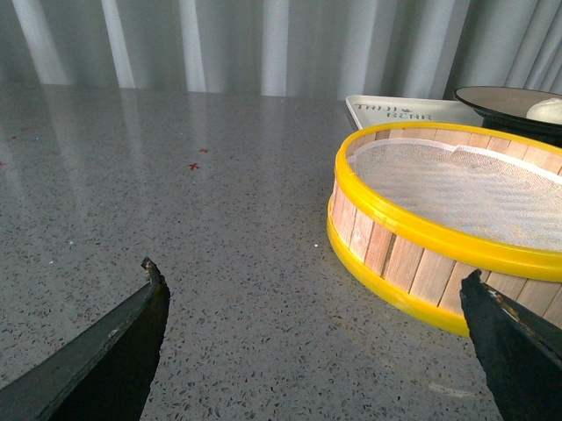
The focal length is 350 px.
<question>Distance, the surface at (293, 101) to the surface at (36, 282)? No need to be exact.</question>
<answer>56 centimetres</answer>
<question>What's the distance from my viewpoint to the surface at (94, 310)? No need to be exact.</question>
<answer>22 centimetres</answer>
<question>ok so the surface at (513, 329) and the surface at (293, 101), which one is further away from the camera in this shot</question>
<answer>the surface at (293, 101)</answer>
